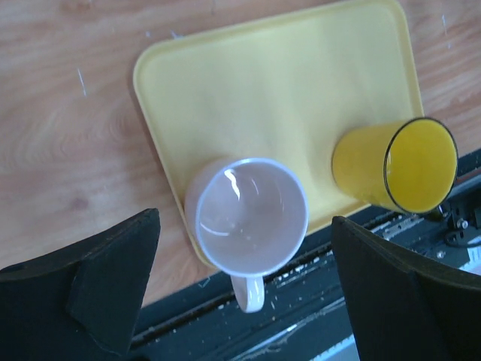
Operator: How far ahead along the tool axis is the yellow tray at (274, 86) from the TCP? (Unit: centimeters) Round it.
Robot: 19 cm
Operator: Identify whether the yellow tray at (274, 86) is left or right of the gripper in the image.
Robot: right
